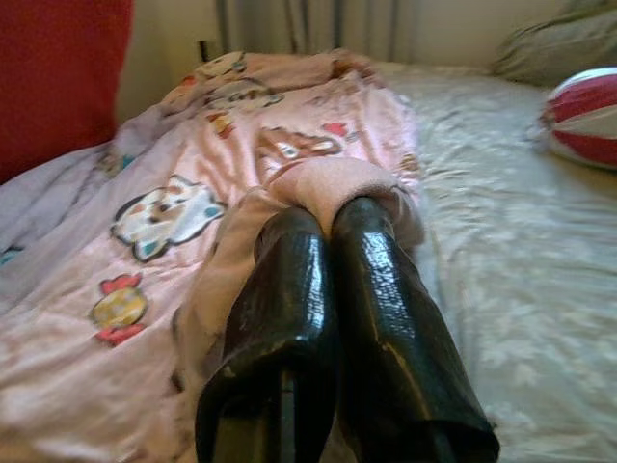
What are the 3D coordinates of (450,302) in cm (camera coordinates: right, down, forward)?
(20.7, 10.5, 54.8)

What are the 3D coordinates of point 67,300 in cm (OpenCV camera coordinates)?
(-30.9, 9.3, 50.2)

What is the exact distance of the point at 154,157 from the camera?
2.638 ft

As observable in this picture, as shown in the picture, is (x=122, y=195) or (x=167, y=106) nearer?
(x=122, y=195)

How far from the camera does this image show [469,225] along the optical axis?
2.294 ft

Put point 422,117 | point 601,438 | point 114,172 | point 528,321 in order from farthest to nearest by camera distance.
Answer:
point 422,117 → point 114,172 → point 528,321 → point 601,438

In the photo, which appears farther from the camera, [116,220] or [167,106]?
[167,106]

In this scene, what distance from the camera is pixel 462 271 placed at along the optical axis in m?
0.599

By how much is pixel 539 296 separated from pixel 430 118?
65.8cm

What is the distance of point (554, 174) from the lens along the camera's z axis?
0.853m

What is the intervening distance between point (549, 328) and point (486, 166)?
459 millimetres

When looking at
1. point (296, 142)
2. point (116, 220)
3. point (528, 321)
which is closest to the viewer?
point (528, 321)

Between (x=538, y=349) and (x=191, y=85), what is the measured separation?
3.663ft

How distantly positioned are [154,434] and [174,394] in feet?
0.137

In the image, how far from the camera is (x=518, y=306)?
1.792 ft

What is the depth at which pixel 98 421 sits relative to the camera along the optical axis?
16.26 inches

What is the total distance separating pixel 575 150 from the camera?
852 millimetres

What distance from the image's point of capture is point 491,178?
2.729ft

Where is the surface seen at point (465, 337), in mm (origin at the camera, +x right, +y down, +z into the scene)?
(208, 141, 501)

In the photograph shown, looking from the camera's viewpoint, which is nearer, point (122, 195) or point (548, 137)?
point (122, 195)

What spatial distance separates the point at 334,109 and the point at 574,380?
0.812 metres

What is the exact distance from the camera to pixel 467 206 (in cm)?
74.5

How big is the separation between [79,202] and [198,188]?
198 mm
